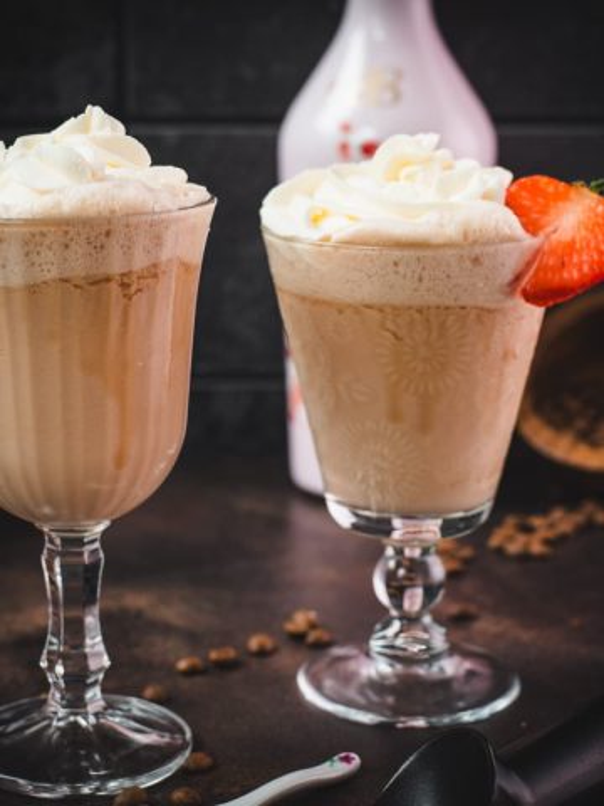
When sizing up the creamy coffee drink at column 403, row 324 and the whipped cream swirl at column 398, row 198, the larger one is the creamy coffee drink.
The whipped cream swirl at column 398, row 198 is at a depth of sixty-eight centimetres.
The real-world length of the glass stem at column 74, row 618 comes to approximately five centimetres.
Measured end to end, the glass base at column 408, row 687 is approximately seven centimetres.
To grasp the creamy coffee drink at column 403, row 324, the gripper must open about eight centimetres.
The actual length of the iced coffee glass at column 408, row 447 is close to fourteen centimetres.
From the lens, the glass base at column 408, row 687 is about seventy-four centimetres away.
